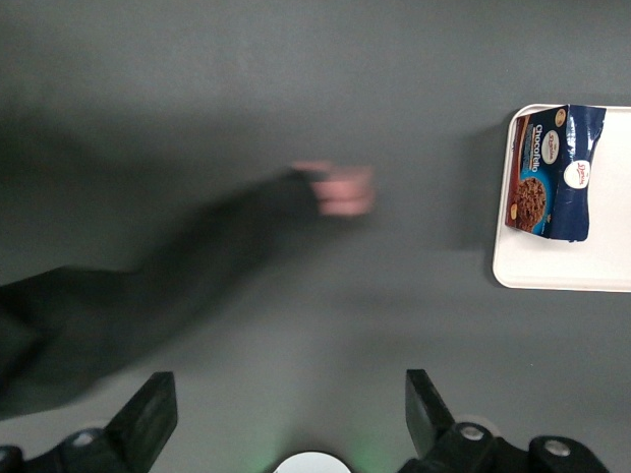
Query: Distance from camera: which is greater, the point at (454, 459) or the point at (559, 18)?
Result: the point at (559, 18)
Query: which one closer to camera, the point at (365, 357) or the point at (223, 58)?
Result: the point at (223, 58)
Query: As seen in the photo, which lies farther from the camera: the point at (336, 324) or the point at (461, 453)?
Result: the point at (336, 324)
